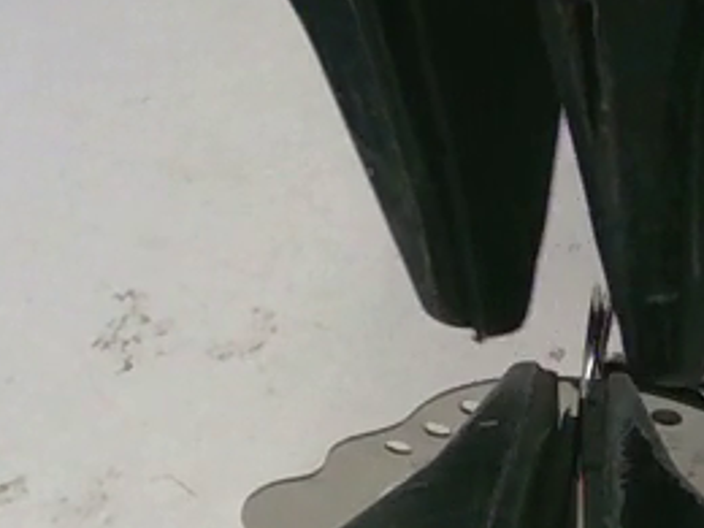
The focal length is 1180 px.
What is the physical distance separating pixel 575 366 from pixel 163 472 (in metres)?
0.135

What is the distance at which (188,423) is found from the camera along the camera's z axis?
0.404m

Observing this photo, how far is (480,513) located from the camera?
3.70 inches

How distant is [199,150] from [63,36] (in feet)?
0.414

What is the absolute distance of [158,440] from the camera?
15.93 inches

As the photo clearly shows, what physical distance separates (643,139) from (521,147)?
1.28 inches

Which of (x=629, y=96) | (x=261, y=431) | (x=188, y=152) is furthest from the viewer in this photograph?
(x=188, y=152)

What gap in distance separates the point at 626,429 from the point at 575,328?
0.862 ft

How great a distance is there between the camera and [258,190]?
46.7 cm

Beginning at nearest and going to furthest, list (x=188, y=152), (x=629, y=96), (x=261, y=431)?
(x=629, y=96) < (x=261, y=431) < (x=188, y=152)

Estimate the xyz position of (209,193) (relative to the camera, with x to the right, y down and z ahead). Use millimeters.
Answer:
(-52, -27, 475)

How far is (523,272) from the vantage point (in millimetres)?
137

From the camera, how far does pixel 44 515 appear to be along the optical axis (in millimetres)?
400

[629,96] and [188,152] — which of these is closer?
[629,96]

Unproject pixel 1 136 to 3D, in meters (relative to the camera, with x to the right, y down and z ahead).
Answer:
(-0.145, -0.055, 0.543)

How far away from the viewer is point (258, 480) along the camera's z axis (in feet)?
1.244

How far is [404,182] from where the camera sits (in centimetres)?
12.0

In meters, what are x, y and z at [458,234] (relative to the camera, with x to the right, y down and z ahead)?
(0.012, -0.003, 0.124)

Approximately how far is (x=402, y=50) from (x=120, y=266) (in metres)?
0.363

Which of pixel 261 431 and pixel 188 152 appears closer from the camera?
pixel 261 431

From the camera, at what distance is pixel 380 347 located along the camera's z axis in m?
0.396
